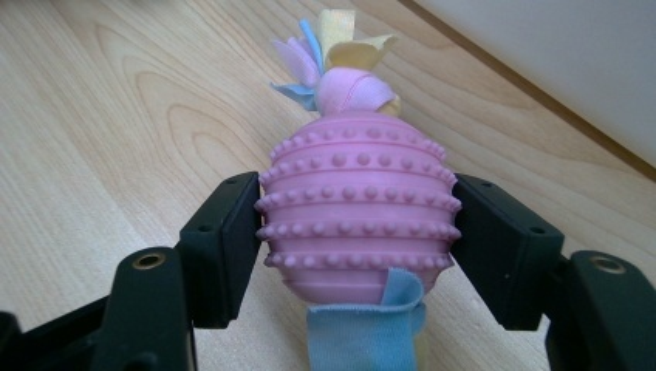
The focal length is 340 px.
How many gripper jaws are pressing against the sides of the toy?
Two jaws.
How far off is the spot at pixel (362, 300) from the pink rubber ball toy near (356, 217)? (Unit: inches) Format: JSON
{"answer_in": 0.7}
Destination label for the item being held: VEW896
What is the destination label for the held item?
The destination label is VEW896.
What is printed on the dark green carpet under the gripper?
There is no green carpet there; the surface is light-coloured with a wood grain pattern.
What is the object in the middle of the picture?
It is a pink ball toy with raised bumps and strips of fabric attached.
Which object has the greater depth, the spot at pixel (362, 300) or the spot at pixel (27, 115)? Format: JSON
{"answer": "spot at pixel (27, 115)"}
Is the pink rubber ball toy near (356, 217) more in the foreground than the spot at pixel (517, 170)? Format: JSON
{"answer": true}
